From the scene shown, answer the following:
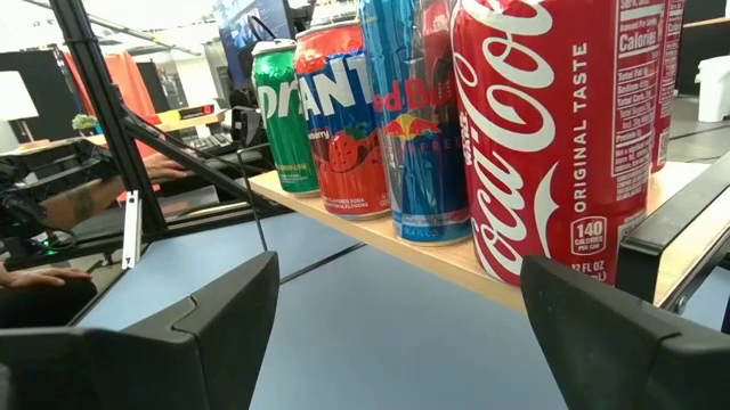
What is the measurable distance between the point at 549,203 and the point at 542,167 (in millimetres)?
15

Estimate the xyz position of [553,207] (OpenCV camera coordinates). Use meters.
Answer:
(0.074, 0.001, 0.147)

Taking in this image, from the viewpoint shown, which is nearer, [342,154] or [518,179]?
[518,179]

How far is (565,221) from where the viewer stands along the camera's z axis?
0.482ft

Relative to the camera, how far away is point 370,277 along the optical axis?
0.510 metres

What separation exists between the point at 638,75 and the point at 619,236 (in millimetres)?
61

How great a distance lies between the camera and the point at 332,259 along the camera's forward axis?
0.576m

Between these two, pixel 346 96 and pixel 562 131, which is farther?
pixel 346 96

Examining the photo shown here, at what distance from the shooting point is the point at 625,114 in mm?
134

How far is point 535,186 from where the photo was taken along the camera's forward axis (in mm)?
147

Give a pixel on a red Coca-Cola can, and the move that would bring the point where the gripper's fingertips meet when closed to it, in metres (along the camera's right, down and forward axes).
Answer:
[548,126], offset (0.057, -0.048, 0.029)

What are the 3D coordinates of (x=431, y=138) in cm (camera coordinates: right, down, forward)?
(3.5, -3.7, 20.3)

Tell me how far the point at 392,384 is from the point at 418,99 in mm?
264

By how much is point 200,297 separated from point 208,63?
4.087 metres

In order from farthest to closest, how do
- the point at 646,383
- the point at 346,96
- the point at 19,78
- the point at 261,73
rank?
1. the point at 19,78
2. the point at 261,73
3. the point at 346,96
4. the point at 646,383

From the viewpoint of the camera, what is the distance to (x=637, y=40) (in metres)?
0.127

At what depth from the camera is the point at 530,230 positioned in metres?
0.154

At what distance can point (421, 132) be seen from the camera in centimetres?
20.3
